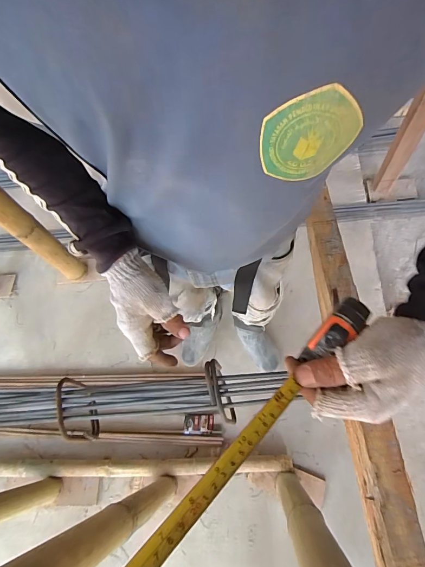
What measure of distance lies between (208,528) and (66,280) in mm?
1104

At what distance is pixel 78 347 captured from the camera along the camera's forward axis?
1.375 meters

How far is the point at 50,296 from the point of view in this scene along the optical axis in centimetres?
149.8

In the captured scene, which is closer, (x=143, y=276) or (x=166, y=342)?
(x=143, y=276)

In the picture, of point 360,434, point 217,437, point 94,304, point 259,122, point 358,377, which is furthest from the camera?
point 94,304

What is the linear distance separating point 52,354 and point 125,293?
3.769ft

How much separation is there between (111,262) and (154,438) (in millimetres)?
1054

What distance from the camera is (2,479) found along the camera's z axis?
1261 millimetres

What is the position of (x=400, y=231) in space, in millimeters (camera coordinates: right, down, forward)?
(836, -227, 1515)

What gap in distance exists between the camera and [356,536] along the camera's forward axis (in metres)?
1.016

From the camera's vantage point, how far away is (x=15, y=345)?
1406 millimetres

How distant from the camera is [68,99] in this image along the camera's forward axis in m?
0.212

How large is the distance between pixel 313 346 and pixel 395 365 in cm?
6.5

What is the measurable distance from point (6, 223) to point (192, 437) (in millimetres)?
945

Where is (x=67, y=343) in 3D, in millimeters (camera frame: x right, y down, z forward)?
(-586, 246, 1393)

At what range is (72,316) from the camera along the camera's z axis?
144.8 centimetres

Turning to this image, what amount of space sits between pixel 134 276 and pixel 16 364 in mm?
1210

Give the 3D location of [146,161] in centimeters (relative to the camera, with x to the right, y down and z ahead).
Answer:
(-5.4, -9.9, 28.4)

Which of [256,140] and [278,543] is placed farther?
[278,543]

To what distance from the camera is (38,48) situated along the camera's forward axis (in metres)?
0.182

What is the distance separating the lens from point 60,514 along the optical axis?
3.972ft

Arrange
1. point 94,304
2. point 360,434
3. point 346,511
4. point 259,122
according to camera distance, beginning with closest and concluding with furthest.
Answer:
point 259,122, point 360,434, point 346,511, point 94,304

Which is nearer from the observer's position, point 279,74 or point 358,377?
point 279,74
